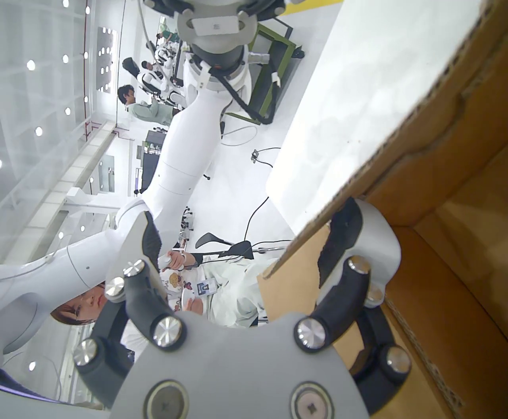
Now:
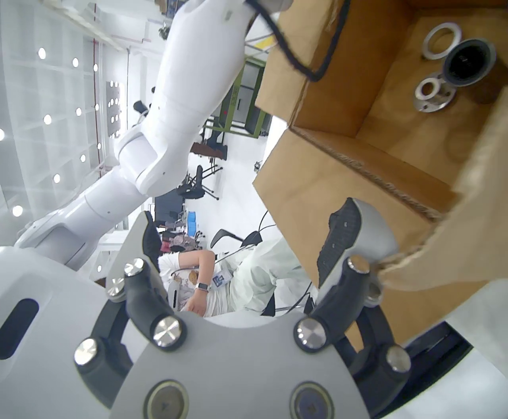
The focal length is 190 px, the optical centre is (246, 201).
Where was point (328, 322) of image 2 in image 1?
on the gripper
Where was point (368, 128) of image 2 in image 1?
[440, 230]
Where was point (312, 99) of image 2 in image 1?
[389, 202]
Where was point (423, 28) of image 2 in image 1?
out of view
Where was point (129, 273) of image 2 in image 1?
on the gripper
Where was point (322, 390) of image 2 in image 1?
on the gripper
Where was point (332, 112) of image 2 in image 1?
[406, 212]
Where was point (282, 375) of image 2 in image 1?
on the gripper
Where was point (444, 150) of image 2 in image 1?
out of view
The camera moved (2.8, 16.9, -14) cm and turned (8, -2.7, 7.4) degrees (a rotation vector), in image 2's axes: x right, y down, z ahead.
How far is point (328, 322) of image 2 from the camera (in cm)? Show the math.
Match in image 1: it moves with the camera, so can't triangulate
Depth by eye ≈ 6.0 cm
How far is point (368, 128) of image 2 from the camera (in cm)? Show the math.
Match in image 1: (440, 230)
Lens distortion: too large to triangulate
Depth by eye ≈ 34.0 cm
